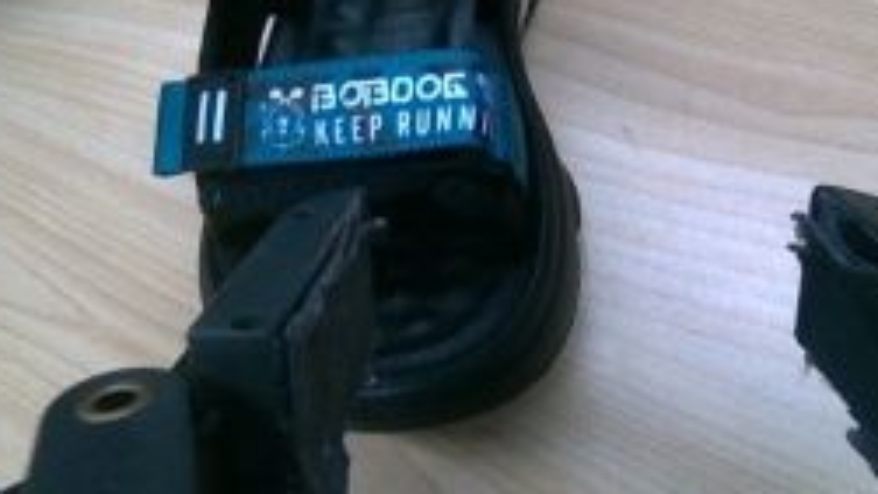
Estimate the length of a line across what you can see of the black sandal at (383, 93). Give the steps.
True size ≈ 8.0 cm
Endpoints: (164, 120), (525, 77)
Size in pixels = √((525 − 164)² + (120 − 77)²) = 364 px
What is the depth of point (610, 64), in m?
0.216
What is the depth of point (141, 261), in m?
0.198
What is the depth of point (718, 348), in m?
0.168
